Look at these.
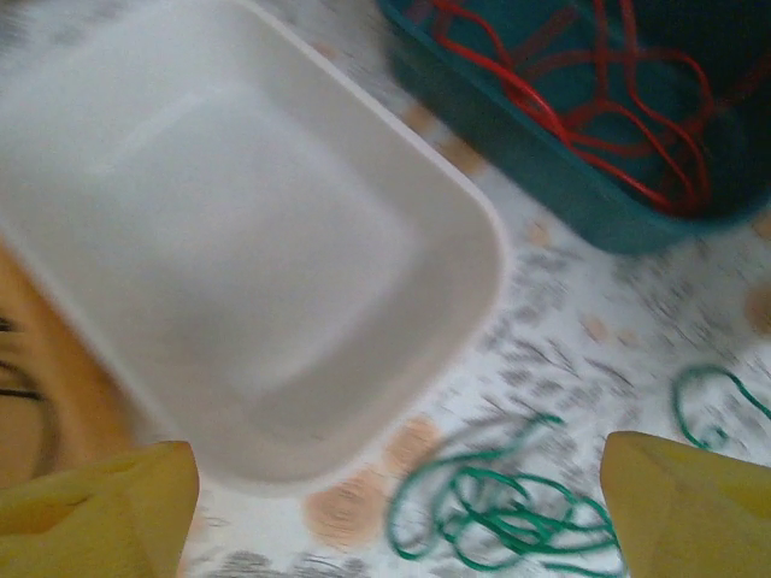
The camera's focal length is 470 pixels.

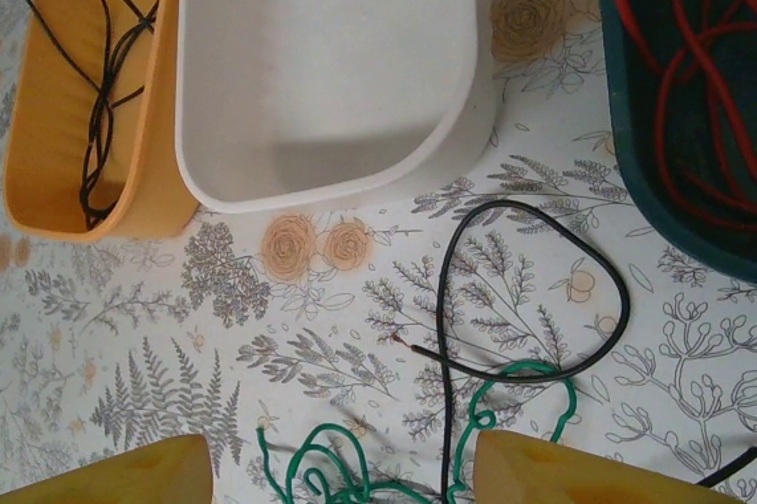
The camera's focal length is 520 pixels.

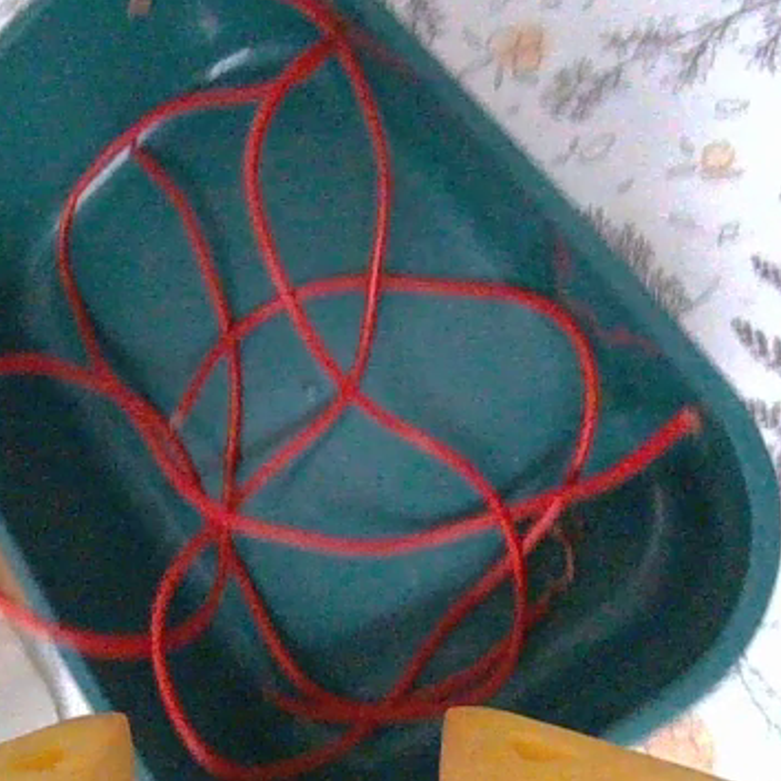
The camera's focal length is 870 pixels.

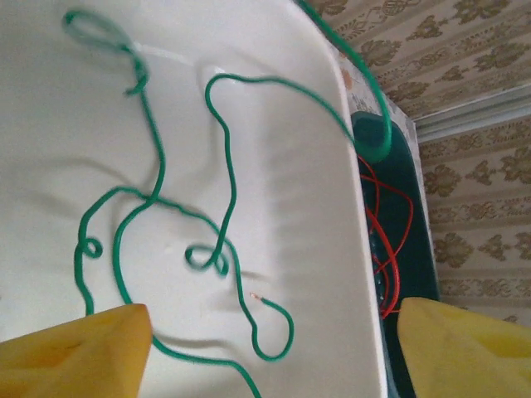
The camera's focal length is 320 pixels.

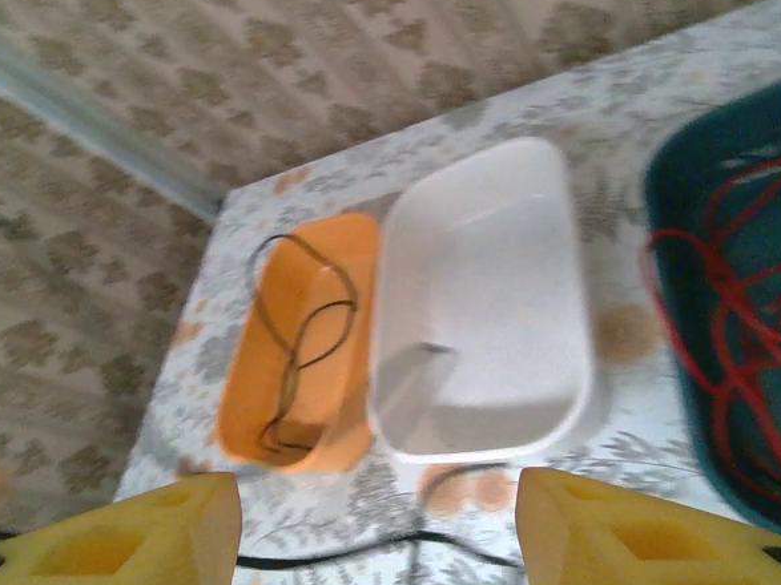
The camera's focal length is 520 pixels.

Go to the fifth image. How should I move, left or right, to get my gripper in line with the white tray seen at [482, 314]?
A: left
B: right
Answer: B
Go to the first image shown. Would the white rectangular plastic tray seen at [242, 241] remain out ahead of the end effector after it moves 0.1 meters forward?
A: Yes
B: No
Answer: A
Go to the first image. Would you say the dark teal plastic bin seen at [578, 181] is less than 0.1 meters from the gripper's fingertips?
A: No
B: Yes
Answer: A
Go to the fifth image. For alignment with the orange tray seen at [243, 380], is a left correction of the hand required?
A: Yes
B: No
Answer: A
